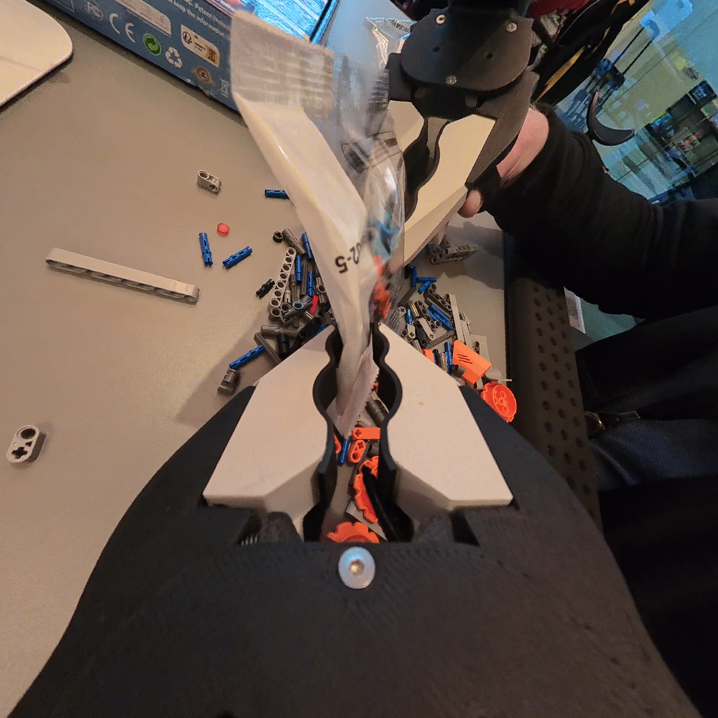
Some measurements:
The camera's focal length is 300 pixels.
**How much farther from the camera is the point at (565, 278) than the point at (295, 289)? Measure in meters. Round it.**
0.15 m.

**please estimate depth for the point at (123, 290)
Measure in meters. Round it.**
0.17 m.

**Of the point at (390, 38) and the point at (637, 11), which is a longer way from the camera?**
The point at (637, 11).

**Compute the depth of the point at (619, 156) in camera coordinates. Measure in meters. Round it.**
3.56 m.

